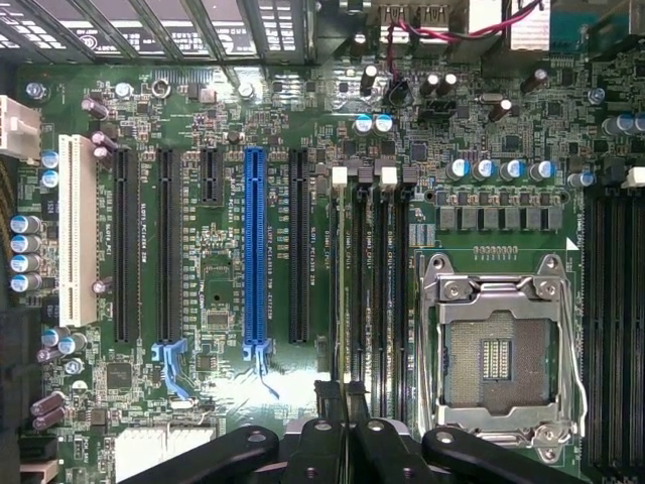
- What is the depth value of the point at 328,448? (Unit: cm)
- It's roughly 8.9 cm from the lens.
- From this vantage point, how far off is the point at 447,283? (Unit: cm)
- The depth is 19.0 cm.
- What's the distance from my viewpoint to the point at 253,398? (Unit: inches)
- Roughly 7.6 in.
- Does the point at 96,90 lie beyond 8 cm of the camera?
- yep
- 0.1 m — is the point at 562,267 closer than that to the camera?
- nope
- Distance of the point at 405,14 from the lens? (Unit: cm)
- It's roughly 17.4 cm from the lens.
